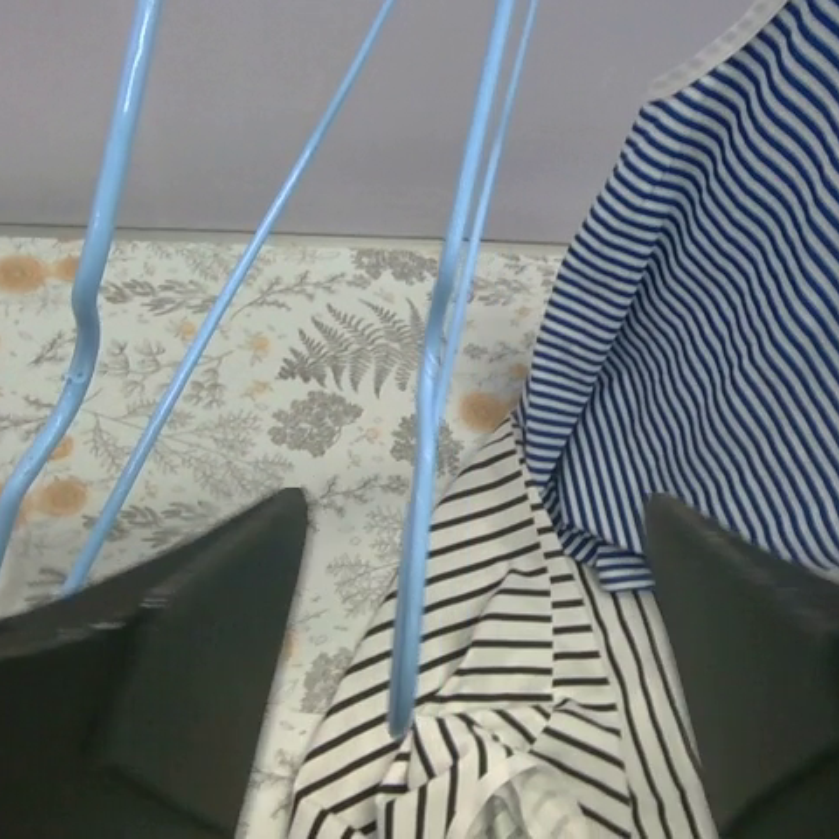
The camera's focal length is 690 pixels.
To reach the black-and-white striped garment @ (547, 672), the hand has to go right.
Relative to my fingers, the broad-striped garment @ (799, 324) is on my right.
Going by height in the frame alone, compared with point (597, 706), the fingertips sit higher.
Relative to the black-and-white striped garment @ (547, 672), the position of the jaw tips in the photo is higher.
